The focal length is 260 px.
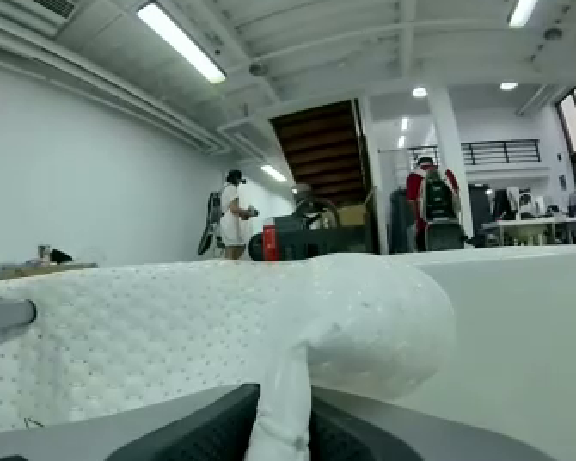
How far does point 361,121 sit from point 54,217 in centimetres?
370.4

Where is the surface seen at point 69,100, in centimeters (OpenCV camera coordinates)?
(-220.5, -139.5, 206.8)

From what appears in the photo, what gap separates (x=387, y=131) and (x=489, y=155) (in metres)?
4.939

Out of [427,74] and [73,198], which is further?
[427,74]

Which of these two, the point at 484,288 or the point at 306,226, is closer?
the point at 484,288

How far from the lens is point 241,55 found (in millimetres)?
2383

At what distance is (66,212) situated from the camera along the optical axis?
79.22 inches

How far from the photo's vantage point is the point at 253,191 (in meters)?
5.289

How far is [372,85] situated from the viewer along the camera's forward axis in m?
2.964

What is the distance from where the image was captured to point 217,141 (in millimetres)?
3919

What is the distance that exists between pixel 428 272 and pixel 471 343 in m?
0.137

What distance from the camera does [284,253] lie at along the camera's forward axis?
111.45 inches

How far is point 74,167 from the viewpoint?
213.4 centimetres

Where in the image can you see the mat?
(162, 313)

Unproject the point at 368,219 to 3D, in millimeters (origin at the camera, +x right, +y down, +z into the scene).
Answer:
(826, -121, 2615)

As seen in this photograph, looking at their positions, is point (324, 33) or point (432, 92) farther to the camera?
point (432, 92)

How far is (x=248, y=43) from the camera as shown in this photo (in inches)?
96.05

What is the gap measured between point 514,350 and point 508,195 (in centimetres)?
355.9
